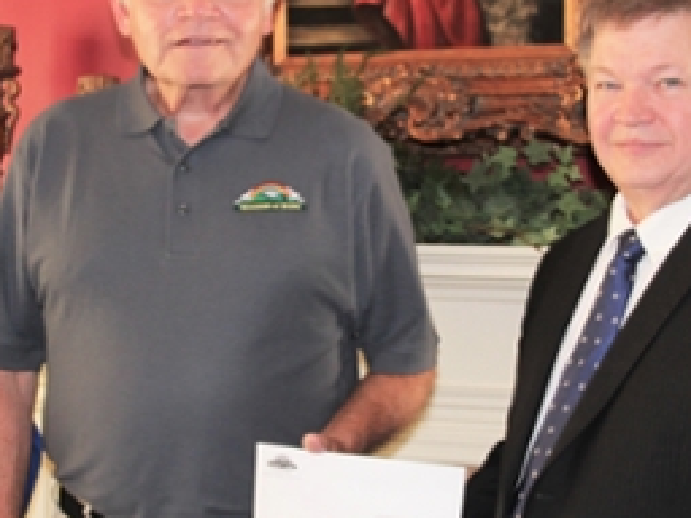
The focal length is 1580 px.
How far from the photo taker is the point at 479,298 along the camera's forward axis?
123 inches

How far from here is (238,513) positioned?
6.95 ft

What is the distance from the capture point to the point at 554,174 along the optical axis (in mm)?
3064

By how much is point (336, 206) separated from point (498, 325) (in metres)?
1.03

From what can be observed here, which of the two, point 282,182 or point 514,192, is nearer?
point 282,182

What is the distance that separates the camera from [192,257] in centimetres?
211

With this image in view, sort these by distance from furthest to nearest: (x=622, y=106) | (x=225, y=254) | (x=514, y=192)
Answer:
(x=514, y=192)
(x=225, y=254)
(x=622, y=106)

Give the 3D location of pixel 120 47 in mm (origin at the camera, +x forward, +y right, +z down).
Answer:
(3600, -514, -482)

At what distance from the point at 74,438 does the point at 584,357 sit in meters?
0.75

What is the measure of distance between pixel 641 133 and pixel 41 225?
869 mm

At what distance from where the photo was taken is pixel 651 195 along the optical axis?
177 cm

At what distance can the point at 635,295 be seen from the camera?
1776mm

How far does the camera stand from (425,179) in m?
3.11

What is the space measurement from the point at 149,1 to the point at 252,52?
0.51 feet

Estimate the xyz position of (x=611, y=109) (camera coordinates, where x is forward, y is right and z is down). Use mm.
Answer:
(1756, 292, -165)

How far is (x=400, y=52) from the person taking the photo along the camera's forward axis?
129 inches

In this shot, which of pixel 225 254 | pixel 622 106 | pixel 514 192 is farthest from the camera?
pixel 514 192

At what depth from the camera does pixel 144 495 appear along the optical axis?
2.11m

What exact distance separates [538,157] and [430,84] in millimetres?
273

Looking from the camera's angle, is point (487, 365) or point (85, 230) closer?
point (85, 230)

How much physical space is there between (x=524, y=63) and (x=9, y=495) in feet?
4.70

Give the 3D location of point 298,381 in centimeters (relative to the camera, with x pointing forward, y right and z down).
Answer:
(213, -6, 17)

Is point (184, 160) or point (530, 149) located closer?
point (184, 160)
